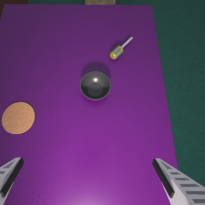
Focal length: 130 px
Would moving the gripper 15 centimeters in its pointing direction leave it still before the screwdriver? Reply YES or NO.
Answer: YES
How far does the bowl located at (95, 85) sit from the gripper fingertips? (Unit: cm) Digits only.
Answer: 29.2
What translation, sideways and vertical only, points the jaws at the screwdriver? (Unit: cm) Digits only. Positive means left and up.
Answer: (-8.9, 8.0)
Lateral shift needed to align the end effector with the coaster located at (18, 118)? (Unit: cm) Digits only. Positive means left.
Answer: 19.4
